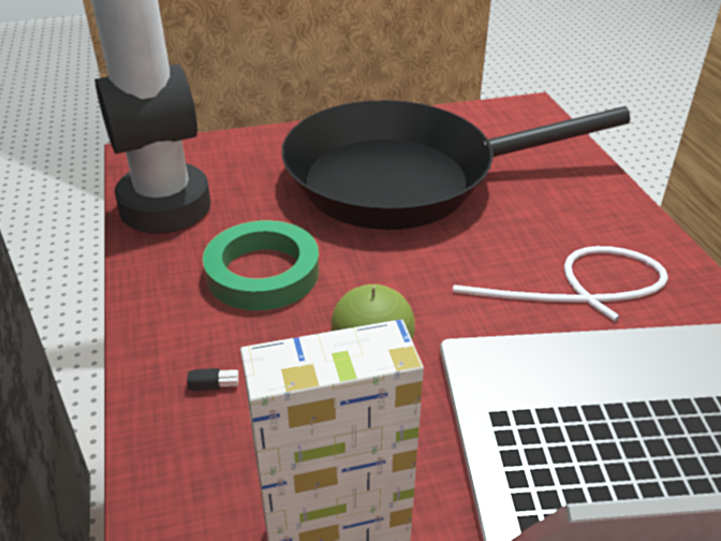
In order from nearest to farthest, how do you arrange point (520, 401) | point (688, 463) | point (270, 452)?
point (270, 452), point (688, 463), point (520, 401)

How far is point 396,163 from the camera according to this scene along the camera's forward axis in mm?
917

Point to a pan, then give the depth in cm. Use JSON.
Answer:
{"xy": [406, 159], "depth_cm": 92.5}

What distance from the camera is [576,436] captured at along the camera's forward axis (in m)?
0.59

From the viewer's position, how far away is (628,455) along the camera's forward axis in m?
0.57

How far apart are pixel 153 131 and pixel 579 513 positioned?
565 millimetres

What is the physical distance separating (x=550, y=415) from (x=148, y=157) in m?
0.46

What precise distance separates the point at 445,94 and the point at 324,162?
484 mm

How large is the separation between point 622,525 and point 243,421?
33.6 centimetres

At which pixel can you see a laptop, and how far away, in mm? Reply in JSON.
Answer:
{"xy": [650, 436], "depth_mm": 587}

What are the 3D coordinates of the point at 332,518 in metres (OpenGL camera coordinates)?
(-0.018, -0.157, -0.482)

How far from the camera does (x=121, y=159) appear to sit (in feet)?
3.06

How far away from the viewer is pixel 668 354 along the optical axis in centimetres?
65.7

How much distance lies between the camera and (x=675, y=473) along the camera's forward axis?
56.0cm

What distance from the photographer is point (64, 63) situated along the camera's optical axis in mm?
2680

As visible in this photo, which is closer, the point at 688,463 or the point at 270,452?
the point at 270,452

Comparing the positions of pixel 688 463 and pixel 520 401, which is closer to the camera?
pixel 688 463

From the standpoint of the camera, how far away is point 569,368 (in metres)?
0.64

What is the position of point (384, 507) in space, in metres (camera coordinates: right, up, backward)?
(0.016, -0.152, -0.488)
